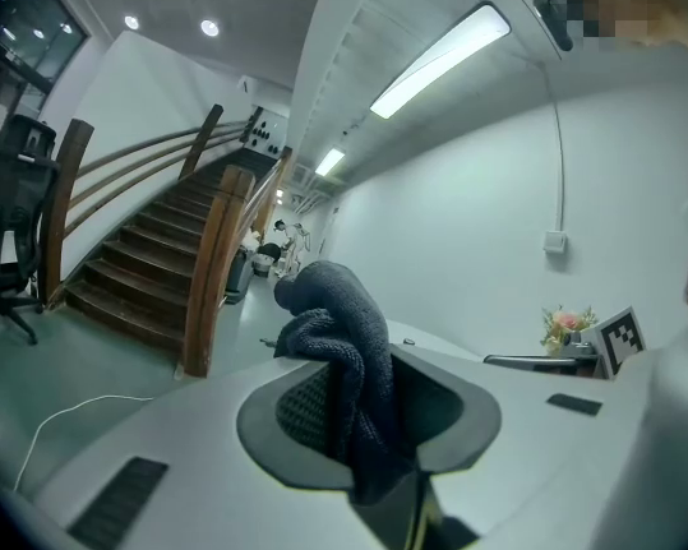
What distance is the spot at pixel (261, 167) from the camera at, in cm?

366.8cm.

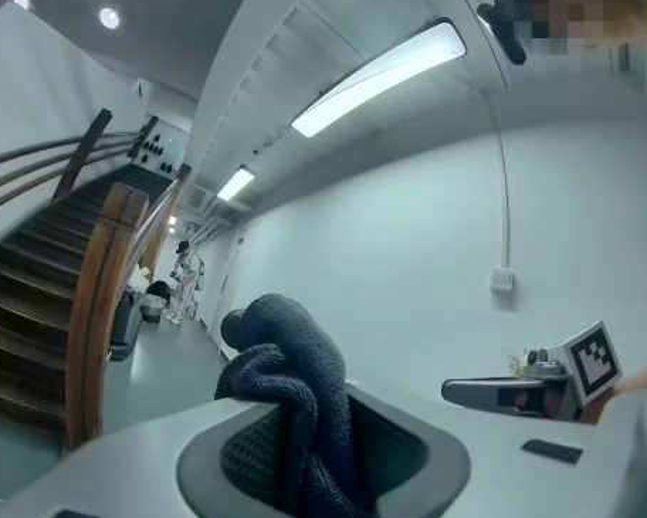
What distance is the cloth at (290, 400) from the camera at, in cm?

7.7cm.

